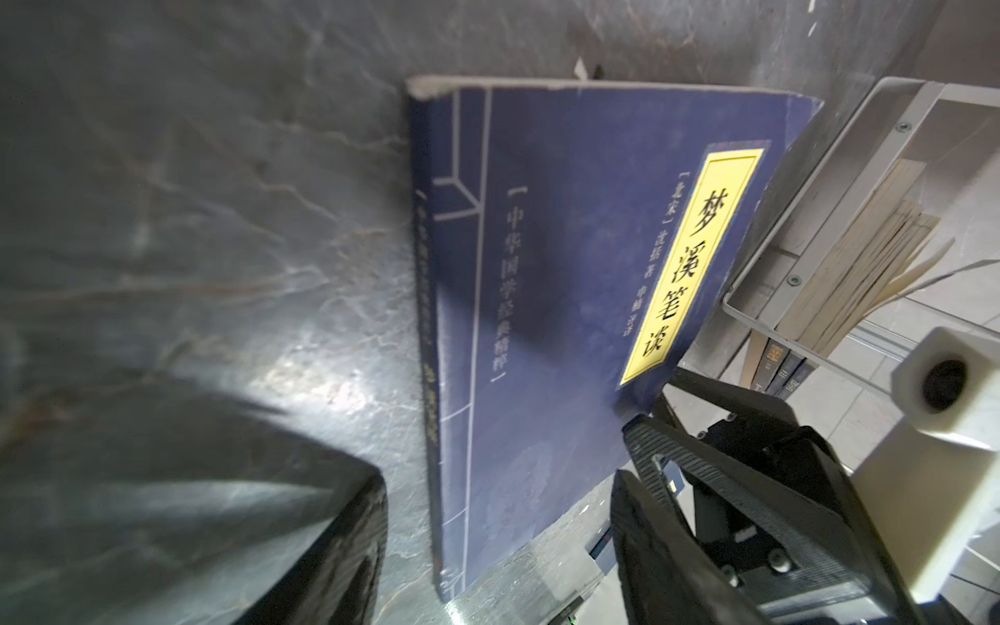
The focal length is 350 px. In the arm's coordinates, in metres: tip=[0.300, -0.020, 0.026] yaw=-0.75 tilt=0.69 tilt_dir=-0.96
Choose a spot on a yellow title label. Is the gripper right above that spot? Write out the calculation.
Yellow title label: pixel (693, 266)
Spot straight below the gripper: (465, 458)
Error right in the image ~ 0.097 m
Error up in the image ~ 0.031 m
Image right, in the arm's axes = (cos(yaw), sin(yaw)) = (cos(-0.75), sin(-0.75)) = (0.732, -0.682)
Image up, in the arm's axes = (-sin(yaw), cos(yaw)) = (0.682, 0.732)
Move = error right * image right + error up * image up = 0.097 * (0.732, -0.682) + 0.031 * (0.682, 0.732) = (0.092, -0.043) m
Goal = tip + move = (0.300, -0.020) + (0.092, -0.043) = (0.392, -0.063) m
Length of the move = sqrt(0.092**2 + (-0.043)**2) = 0.102 m
Lined up (within 0.02 m)? 0.102 >= 0.02, so no
